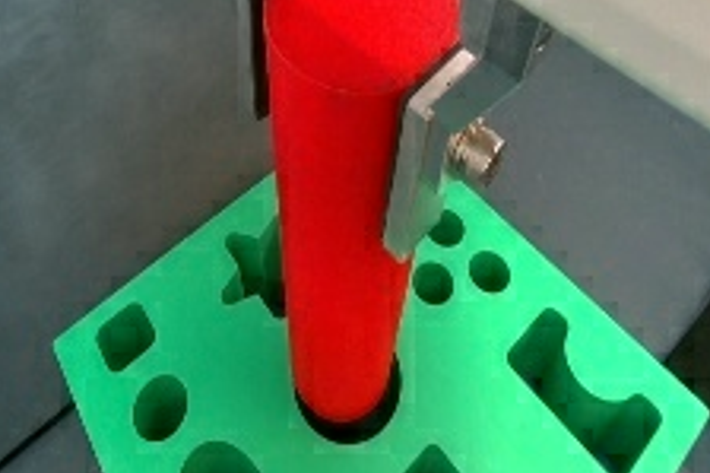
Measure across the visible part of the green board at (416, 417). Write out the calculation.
Real size: about 29.0 cm
Edges: (83, 417), (705, 417)
Size in the image = 705 - 83 = 622 px
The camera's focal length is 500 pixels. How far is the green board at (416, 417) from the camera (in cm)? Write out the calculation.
Distance from the camera = focal length * real size / size in the image = 500 * 29.0 / 622 = 23.3 cm
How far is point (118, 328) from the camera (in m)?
0.27
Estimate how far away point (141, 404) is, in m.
0.25
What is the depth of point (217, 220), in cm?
29.7
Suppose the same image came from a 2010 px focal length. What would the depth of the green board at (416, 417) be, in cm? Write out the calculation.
Distance from the camera = focal length * real size / size in the image = 2010 * 29.0 / 622 = 93.7 cm
